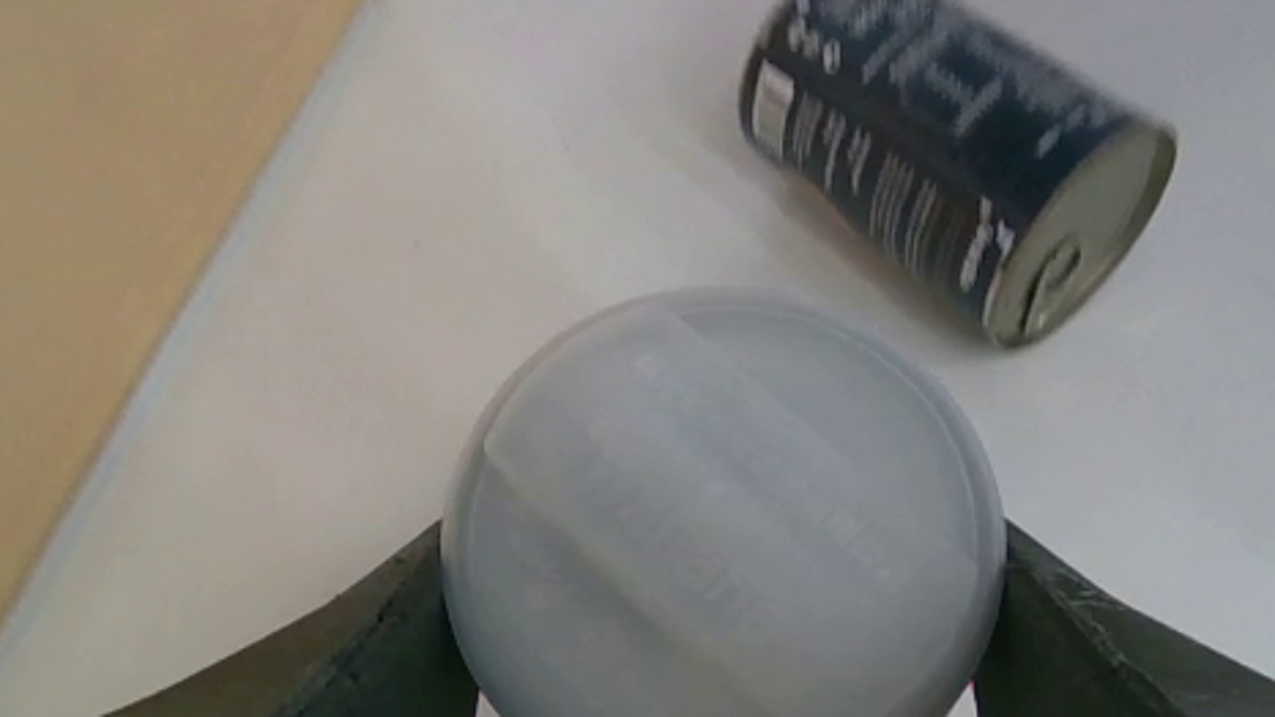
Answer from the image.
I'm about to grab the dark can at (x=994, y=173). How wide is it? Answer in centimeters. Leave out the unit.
6.6
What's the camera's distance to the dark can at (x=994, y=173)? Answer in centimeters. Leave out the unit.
27.2
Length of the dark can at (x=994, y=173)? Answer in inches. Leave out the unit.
4.9
